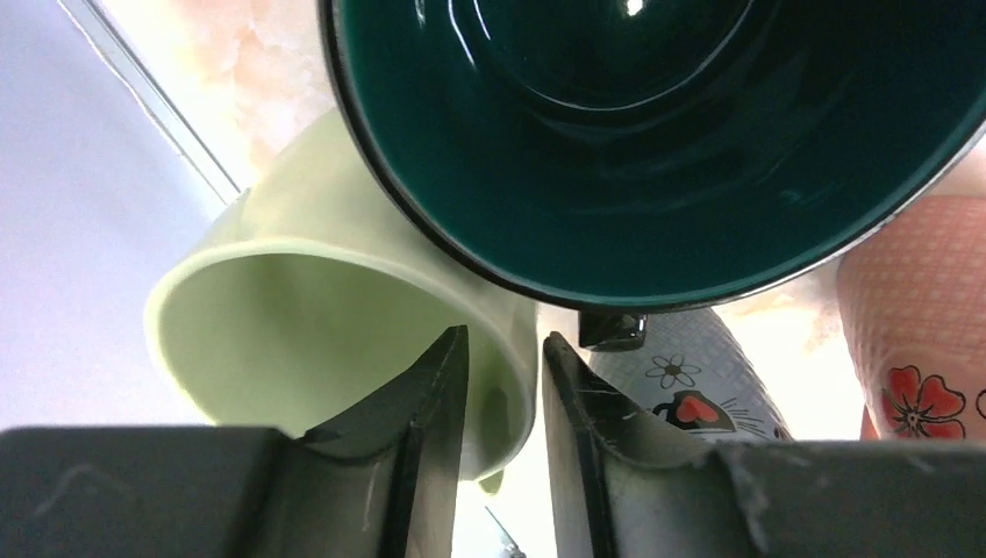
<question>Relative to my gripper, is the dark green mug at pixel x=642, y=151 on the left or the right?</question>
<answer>right</answer>
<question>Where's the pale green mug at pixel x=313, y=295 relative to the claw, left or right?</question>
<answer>left</answer>
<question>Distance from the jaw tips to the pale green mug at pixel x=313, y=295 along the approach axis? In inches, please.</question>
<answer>about 0.7 in</answer>
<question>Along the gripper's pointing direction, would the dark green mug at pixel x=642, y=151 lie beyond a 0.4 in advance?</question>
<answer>yes</answer>
